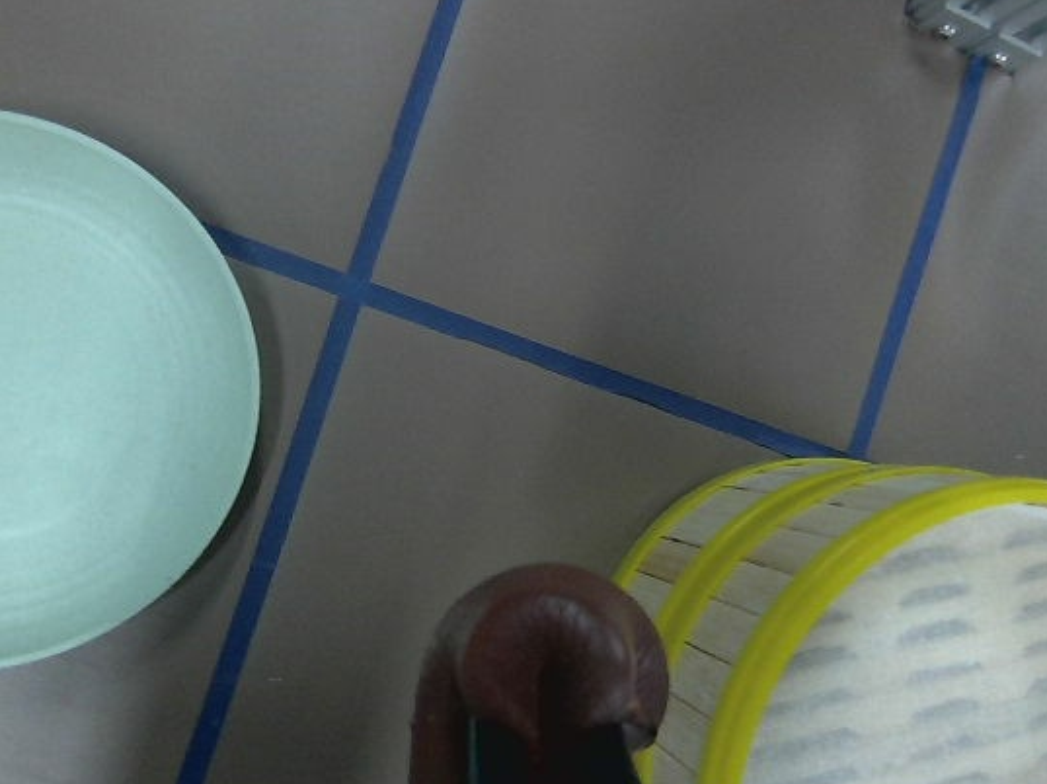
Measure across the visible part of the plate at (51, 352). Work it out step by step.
Physical span ~ 19.1 cm
Edges: (50, 123), (50, 654)
Apparent span = 654 - 123 = 531 px
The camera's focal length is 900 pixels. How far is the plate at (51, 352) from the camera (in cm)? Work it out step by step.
Depth = focal length * physical span / apparent span = 900 * 19.1 / 531 = 32.4 cm
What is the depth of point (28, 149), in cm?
32.8
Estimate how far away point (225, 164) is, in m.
0.36
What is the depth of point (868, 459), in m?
0.42
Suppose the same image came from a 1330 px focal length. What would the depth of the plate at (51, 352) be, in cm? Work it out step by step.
Depth = focal length * physical span / apparent span = 1330 * 19.1 / 531 = 47.8 cm
